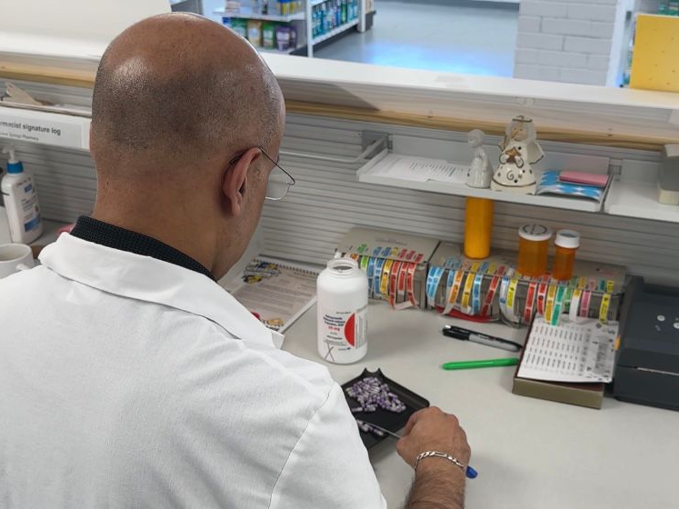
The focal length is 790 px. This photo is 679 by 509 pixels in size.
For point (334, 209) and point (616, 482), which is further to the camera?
point (334, 209)

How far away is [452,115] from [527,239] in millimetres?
300

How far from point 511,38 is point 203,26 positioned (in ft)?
27.0

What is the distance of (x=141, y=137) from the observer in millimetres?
830

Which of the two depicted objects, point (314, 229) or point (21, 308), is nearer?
point (21, 308)

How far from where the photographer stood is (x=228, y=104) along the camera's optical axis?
848mm

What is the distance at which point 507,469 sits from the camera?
4.10 feet

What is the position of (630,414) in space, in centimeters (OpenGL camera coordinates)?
(52, -28, -138)

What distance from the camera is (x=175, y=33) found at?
84 centimetres

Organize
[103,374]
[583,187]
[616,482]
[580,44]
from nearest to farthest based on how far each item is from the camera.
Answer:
[103,374], [616,482], [583,187], [580,44]

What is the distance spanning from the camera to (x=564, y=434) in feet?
4.37

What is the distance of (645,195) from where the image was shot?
58.1 inches

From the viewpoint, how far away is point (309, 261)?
1938 mm

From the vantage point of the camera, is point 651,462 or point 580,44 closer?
point 651,462

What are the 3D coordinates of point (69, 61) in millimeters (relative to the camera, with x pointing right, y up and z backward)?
(-608, 436, -1792)

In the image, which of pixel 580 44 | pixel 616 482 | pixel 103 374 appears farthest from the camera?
pixel 580 44

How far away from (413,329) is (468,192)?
0.32 m

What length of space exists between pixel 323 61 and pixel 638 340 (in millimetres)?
888

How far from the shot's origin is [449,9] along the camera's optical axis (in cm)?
1036

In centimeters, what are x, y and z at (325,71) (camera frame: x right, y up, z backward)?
(-3, 37, -161)

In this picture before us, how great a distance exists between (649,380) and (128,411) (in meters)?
0.97

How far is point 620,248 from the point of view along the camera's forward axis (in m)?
1.63

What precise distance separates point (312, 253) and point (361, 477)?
1091 mm
